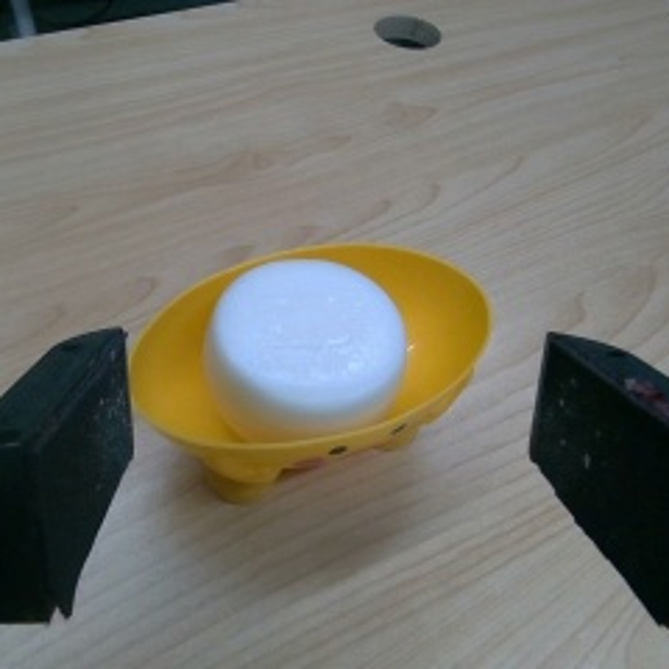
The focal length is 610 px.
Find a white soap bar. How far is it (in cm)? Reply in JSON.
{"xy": [308, 341], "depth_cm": 18.7}
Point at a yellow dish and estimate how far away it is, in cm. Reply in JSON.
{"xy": [439, 299], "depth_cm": 22.5}
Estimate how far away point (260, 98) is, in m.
0.377
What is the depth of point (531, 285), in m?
0.297
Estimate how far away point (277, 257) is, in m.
0.218
